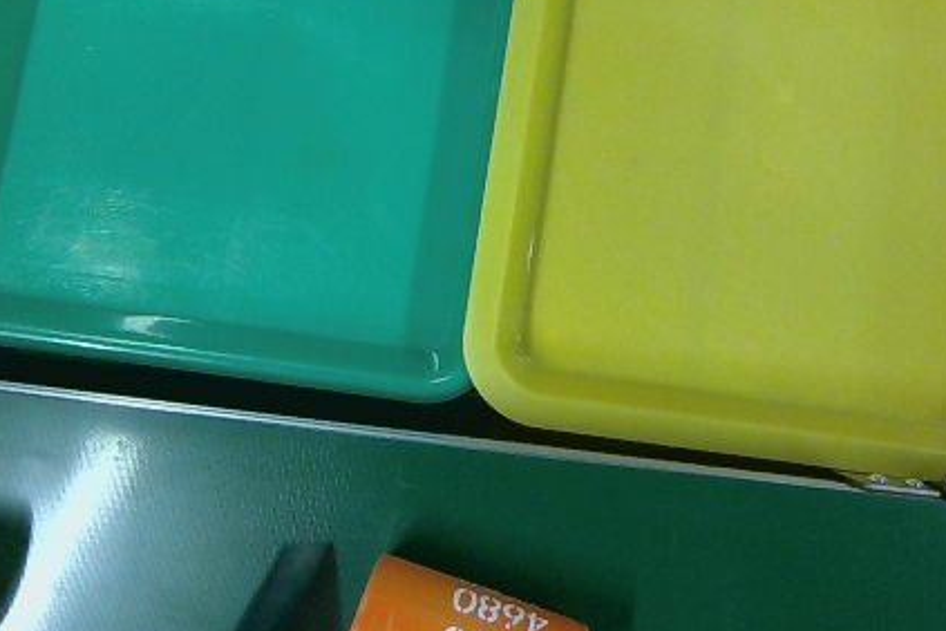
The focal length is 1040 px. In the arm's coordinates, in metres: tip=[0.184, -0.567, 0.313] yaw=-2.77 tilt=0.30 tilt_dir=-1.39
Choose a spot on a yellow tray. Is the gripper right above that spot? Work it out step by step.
Yellow tray: pixel (792, 142)
Going straight down, the gripper lands at: (570, 454)
Gap right in the image: about 0.109 m
Gap up in the image: about 0.134 m
Image right, in the arm's axes = (cos(yaw), sin(yaw)) = (cos(-2.77), sin(-2.77)) = (-0.932, -0.363)
Image up, in the arm's axes = (-sin(yaw), cos(yaw)) = (0.363, -0.932)
Move = gap right * image right + gap up * image up = 0.109 * (-0.932, -0.363) + 0.134 * (0.363, -0.932) = (-0.053, -0.164) m
New position = tip + move = (0.184, -0.567) + (-0.053, -0.164) = (0.131, -0.731) m
Length of the move = sqrt((-0.053)^2 + (-0.164)^2) = 0.172 m
Lined up (within 0.02 m)? 0.172 >= 0.02, so no
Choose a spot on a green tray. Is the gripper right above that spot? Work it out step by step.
Green tray: pixel (215, 135)
Going straight down, the gripper lands at: (570, 454)
Gap right in the image: about -0.156 m
Gap up in the image: about 0.141 m
Image right, in the arm's axes = (cos(yaw), sin(yaw)) = (cos(-2.77), sin(-2.77)) = (-0.932, -0.363)
Image up, in the arm's axes = (-sin(yaw), cos(yaw)) = (0.363, -0.932)
Move = gap right * image right + gap up * image up = -0.156 * (-0.932, -0.363) + 0.141 * (0.363, -0.932) = (0.197, -0.075) m
New position = tip + move = (0.184, -0.567) + (0.197, -0.075) = (0.381, -0.642) m
Length of the move = sqrt(0.197^2 + (-0.075)^2) = 0.211 m
Lined up (within 0.02 m)? 0.211 >= 0.02, so no
